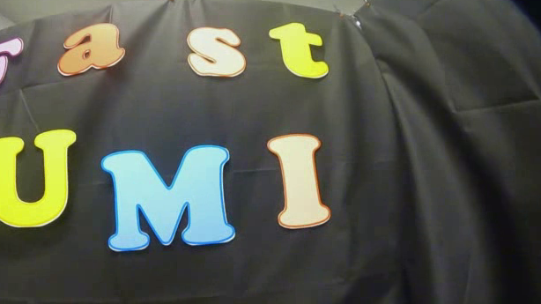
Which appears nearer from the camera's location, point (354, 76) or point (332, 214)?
point (332, 214)

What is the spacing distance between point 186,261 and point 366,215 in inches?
22.48

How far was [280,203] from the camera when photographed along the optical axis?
0.80 metres

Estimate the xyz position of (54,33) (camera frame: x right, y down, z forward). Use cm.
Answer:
(-68.8, -54.9, 72.0)

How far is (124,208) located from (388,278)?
0.86 m

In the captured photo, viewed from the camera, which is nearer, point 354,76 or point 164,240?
point 164,240

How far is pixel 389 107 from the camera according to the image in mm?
1002

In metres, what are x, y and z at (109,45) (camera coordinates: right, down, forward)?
(-0.476, -0.431, 0.773)

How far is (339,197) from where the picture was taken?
2.801 ft

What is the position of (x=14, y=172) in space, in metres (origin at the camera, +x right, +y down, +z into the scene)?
(-0.698, 0.024, 0.556)

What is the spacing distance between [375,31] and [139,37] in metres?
0.93

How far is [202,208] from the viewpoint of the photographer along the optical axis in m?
0.72

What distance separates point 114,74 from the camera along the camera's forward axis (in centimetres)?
75.3

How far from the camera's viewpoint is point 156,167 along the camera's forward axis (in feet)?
2.34

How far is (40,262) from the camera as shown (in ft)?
1.72

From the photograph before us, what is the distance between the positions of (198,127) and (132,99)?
21.7 centimetres

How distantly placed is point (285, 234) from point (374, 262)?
0.33 m

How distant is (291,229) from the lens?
0.78m

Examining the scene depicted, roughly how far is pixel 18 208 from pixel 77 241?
0.692ft

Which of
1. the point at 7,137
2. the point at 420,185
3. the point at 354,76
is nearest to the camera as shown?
the point at 7,137

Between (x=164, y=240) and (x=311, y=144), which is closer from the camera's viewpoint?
(x=164, y=240)

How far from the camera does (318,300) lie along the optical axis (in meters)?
0.74

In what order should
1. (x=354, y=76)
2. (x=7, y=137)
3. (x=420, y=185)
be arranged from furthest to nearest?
(x=354, y=76)
(x=420, y=185)
(x=7, y=137)
